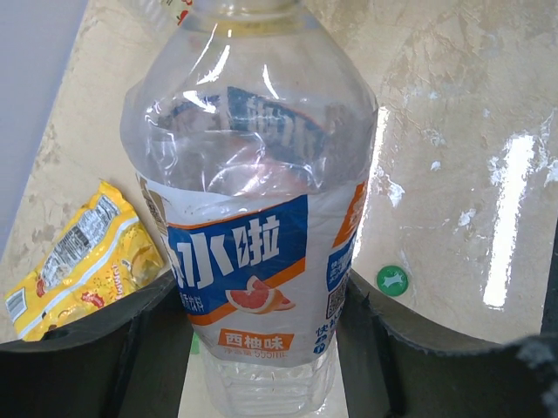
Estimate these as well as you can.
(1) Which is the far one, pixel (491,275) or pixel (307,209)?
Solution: pixel (491,275)
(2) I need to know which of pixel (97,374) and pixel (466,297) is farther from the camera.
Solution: pixel (466,297)
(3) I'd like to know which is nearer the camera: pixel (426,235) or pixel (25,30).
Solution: pixel (426,235)
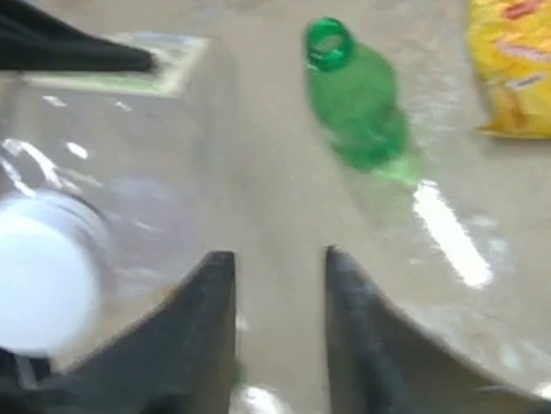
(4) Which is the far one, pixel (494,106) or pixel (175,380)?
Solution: pixel (494,106)
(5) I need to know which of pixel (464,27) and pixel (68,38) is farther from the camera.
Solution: pixel (464,27)
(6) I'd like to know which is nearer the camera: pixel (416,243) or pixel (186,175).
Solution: pixel (186,175)
